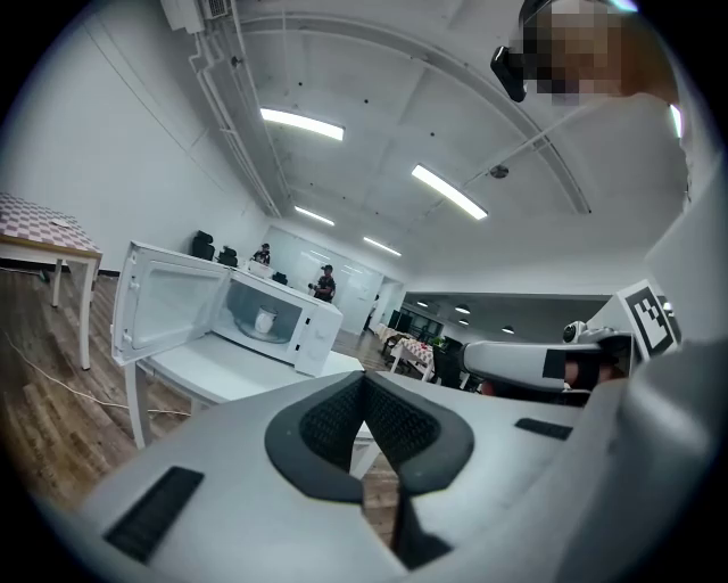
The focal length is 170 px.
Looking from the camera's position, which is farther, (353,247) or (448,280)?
(353,247)

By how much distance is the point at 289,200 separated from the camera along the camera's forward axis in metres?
5.319

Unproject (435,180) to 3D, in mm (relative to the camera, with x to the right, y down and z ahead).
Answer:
(900, -1365, 1861)

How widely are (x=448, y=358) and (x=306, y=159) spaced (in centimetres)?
492.0

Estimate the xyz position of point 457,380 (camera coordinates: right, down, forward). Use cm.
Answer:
(111.3, 108.6, 173.8)

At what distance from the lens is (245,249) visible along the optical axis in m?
4.600

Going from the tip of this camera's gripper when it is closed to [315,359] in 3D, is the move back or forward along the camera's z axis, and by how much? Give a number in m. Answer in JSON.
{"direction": "forward", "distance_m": 0.449}

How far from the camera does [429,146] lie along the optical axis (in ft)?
7.099

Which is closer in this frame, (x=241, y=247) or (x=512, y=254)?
(x=512, y=254)

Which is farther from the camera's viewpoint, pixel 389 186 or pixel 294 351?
pixel 389 186

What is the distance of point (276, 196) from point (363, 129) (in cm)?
362.4

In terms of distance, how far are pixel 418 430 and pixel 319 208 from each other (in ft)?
20.457

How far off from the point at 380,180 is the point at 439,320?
486.8cm

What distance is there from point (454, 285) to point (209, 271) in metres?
4.485

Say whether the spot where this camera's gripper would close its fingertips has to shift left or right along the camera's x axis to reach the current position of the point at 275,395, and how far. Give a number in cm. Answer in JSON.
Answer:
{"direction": "left", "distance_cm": 5.3}

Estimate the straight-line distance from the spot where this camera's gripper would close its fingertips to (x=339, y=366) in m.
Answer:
0.768

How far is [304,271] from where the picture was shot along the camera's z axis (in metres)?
5.492

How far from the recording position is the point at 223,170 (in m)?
2.533

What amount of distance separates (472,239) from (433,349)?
3.151m

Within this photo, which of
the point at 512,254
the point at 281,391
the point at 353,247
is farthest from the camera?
the point at 353,247

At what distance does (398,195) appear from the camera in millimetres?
3749

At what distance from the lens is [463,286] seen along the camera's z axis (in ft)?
12.028

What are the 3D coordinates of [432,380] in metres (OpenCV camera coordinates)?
(1.013, 1.346, 2.238)

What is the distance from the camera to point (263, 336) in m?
0.602

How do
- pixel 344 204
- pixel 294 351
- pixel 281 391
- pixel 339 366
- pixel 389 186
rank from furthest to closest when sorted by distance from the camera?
pixel 344 204, pixel 389 186, pixel 339 366, pixel 294 351, pixel 281 391

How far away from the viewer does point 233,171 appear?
2833 mm

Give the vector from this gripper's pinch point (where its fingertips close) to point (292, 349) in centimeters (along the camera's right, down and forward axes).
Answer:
(-25.9, 16.1, 45.9)
